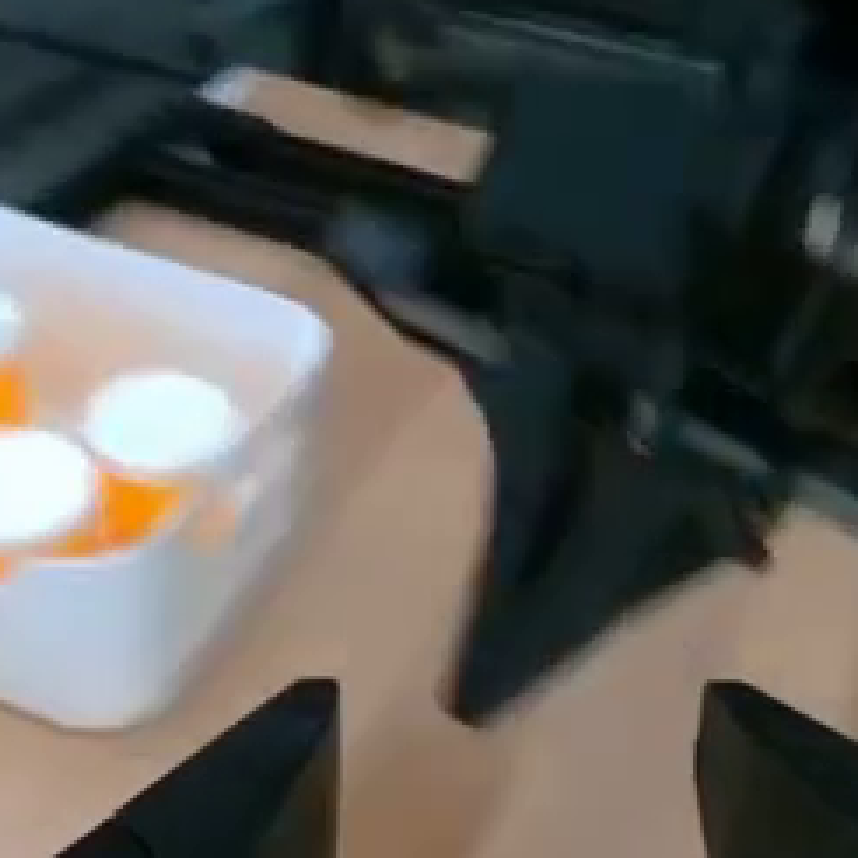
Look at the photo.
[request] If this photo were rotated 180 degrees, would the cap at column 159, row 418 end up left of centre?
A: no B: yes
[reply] A
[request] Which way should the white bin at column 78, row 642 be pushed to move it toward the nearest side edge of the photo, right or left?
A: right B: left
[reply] B
